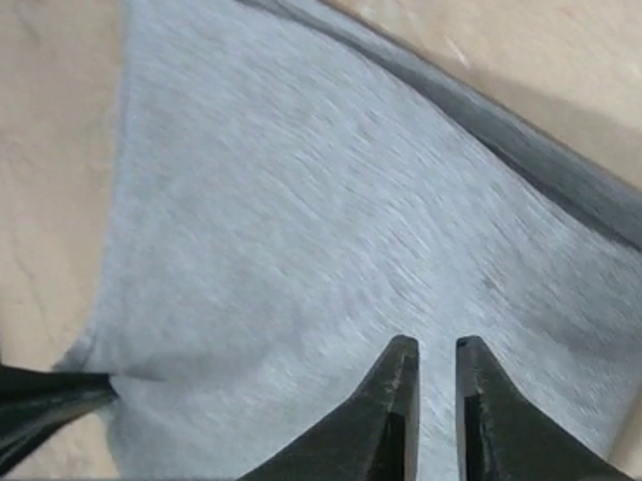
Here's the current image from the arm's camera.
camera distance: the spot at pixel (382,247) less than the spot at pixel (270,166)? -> Yes.
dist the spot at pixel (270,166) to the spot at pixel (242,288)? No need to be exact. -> Roughly 5 centimetres.
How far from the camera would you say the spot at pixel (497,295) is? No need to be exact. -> Roughly 19 centimetres.
